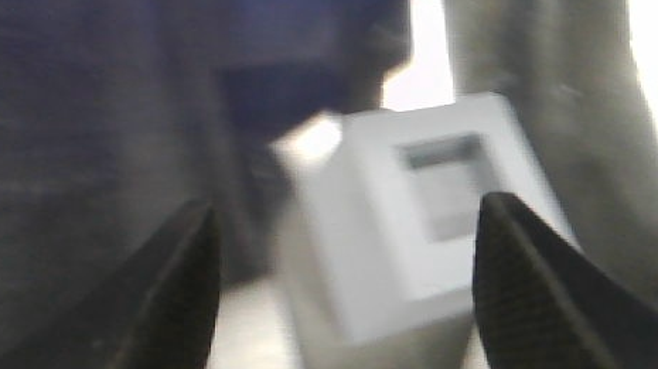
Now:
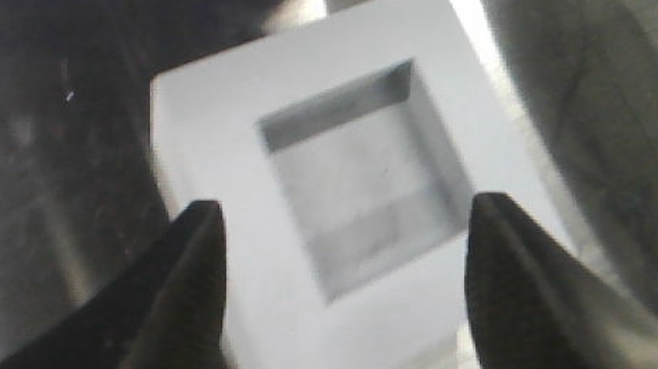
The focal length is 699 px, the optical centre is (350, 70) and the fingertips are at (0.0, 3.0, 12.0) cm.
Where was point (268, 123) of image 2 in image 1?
[407, 151]
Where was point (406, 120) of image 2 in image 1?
[473, 170]
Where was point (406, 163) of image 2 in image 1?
[472, 193]
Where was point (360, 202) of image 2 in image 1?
[445, 210]
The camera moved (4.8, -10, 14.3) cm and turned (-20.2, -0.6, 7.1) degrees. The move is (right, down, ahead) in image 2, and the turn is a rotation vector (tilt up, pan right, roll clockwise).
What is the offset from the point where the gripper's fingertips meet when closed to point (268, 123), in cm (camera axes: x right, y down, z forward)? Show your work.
In image 1: (407, 151)
Lens distortion: small
With the camera's turn undone = (407, 151) rotated by (20.2, 0.6, -7.1) degrees = (410, -107)
Disparity in y = -107 - 123 = -230 px
Pixels from centre = -107 - 70 = -177 px
Depth = (focal length * move down - pixels from centre * move ahead) / disparity = (699 * (-10) - (-177) * 14.3) / (-230) = (-6990 - (-2531.1)) / (-230) = -4458.9 / (-230) = 19.4 cm
Right of the camera = (x - centre x) * depth / focal length = (268 - 350) * 19.4 / 699 = -2.3 cm
Down from the camera = (y - centre y) * depth / focal length = (123 - 70) * 19.4 / 699 = 1.5 cm
From the fingertips = (right, down, depth) - fingertips = (-2.3, 1.5, 19.4) - (0.0, 3.0, 12.0) = (-2.3, -1.5, 7.4) cm
Between the fingers? no
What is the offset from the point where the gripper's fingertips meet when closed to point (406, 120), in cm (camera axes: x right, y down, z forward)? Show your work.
In image 1: (473, 170)
Lens distortion: small
With the camera's turn undone = (473, 170) rotated by (20.2, 0.6, -7.1) degrees = (479, -96)
Disparity in y = -96 - 120 = -216 px
Pixels from centre = -96 - 70 = -166 px
Depth = (focal length * move down - pixels from centre * move ahead) / disparity = (699 * (-10) - (-166) * 14.3) / (-216) = (-6990 - (-2373.8)) / (-216) = -4616.2 / (-216) = 21.4 cm
Right of the camera = (x - centre x) * depth / focal length = (406 - 350) * 21.4 / 699 = 1.7 cm
Down from the camera = (y - centre y) * depth / focal length = (120 - 70) * 21.4 / 699 = 1.5 cm
From the fingertips = (right, down, depth) - fingertips = (1.7, 1.5, 21.4) - (0.0, 3.0, 12.0) = (1.7, -1.5, 9.4) cm
Between the fingers? no
